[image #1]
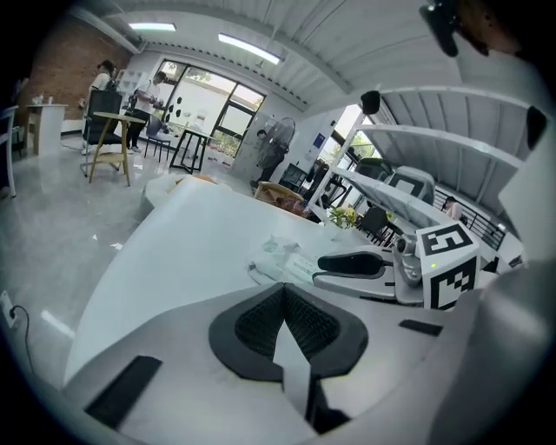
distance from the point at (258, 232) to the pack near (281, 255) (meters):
0.11
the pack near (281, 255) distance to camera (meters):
0.21
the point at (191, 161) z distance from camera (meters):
2.72
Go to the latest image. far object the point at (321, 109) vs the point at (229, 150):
point at (229, 150)
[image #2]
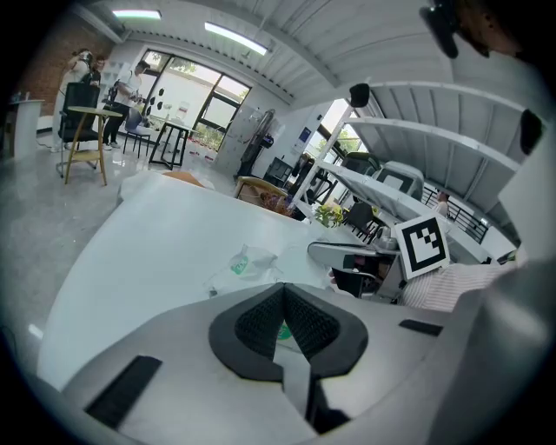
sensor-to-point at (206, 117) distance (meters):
2.85
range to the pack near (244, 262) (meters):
0.17
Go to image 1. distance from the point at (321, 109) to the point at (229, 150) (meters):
2.83
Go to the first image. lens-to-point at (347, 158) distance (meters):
4.90
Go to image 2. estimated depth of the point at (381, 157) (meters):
1.02
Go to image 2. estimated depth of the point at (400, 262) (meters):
0.12
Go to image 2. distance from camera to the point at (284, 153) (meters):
3.90
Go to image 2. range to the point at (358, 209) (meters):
1.90
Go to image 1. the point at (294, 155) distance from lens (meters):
3.88
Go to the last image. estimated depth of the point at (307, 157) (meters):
4.18
